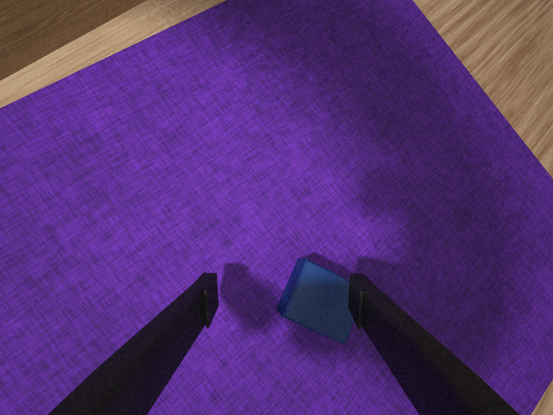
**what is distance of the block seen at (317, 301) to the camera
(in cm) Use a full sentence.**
Along the camera's viewing axis, the block seen at (317, 301) is 16.6 centimetres out.

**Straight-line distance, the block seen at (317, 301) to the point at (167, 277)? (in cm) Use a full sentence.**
The 3D distance between the block seen at (317, 301) and the point at (167, 277) comes to 10.1 centimetres.

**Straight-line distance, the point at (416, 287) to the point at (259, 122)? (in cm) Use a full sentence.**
distance from the point at (416, 287) to the point at (259, 122) is roughly 18.4 centimetres

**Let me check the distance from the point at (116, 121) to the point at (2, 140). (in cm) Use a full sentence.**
As the crow flies, the point at (116, 121) to the point at (2, 140) is 6.8 centimetres.

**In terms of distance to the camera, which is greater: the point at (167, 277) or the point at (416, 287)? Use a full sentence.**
Seen from the camera, of the point at (167, 277) and the point at (416, 287) the further one is the point at (416, 287).

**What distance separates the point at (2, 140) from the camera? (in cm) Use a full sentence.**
In this image, the depth of the point at (2, 140) is roughly 16.4 centimetres.

